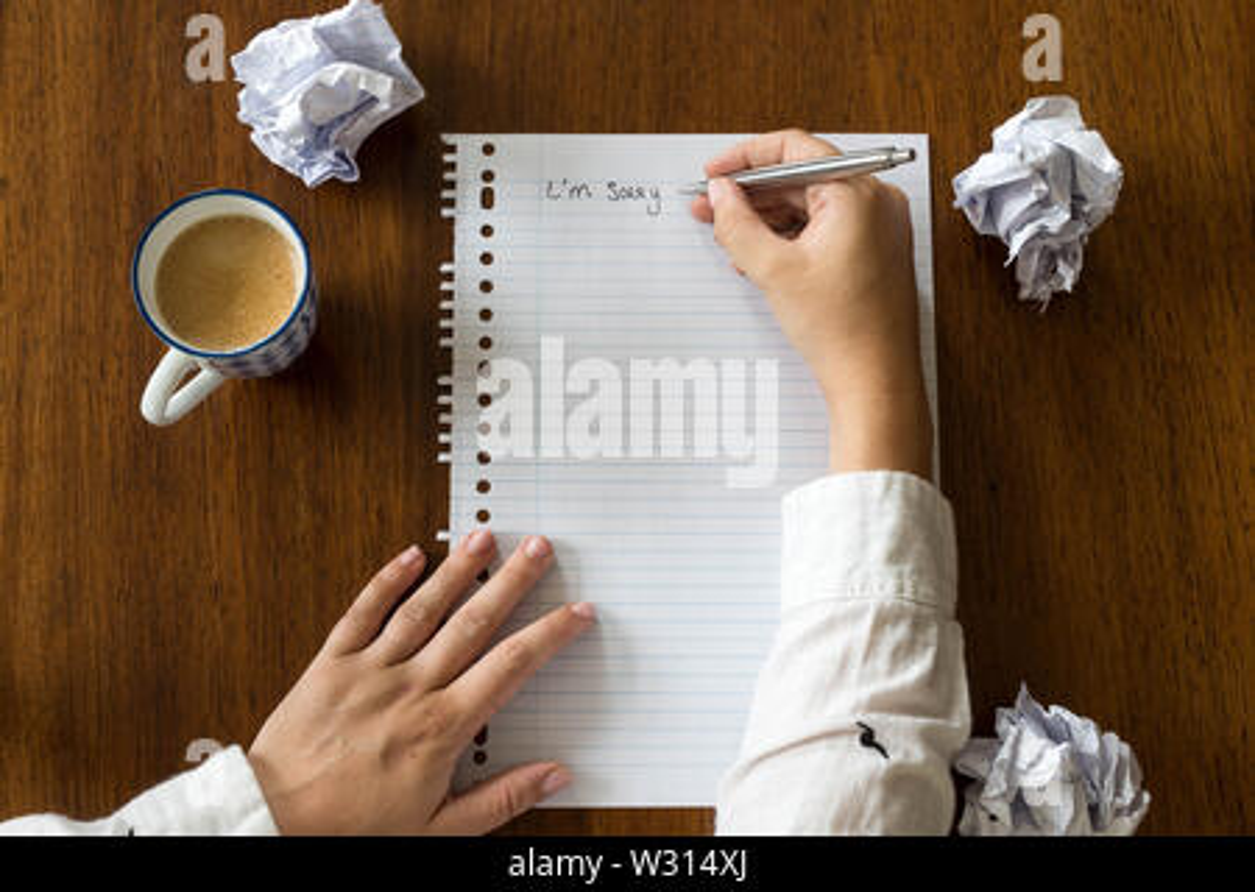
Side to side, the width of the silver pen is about 0.010 meters.
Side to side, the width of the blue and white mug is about 0.078 meters.
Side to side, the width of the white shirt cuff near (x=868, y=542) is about 0.071 meters.
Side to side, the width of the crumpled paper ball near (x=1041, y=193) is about 0.070 meters.
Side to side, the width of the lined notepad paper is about 0.216 meters.
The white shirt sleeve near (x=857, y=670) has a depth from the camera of 0.633 meters.
